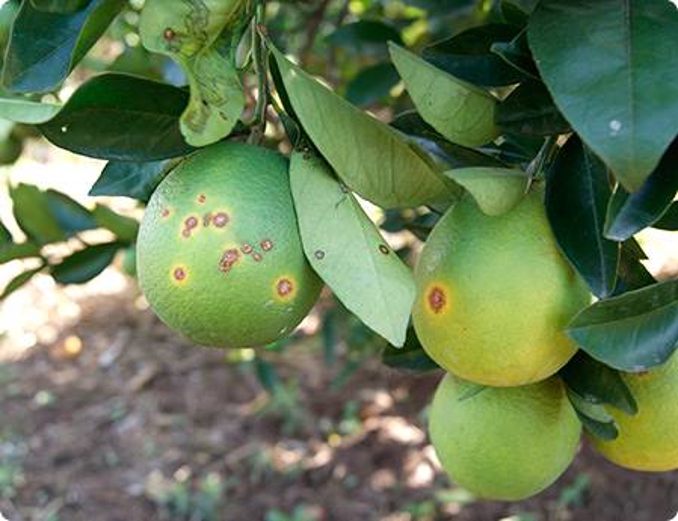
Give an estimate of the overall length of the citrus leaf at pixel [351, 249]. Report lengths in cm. 8.2
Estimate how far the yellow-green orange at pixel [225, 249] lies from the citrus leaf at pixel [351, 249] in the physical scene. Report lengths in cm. 4.7
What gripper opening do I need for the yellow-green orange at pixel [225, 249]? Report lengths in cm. 7.6
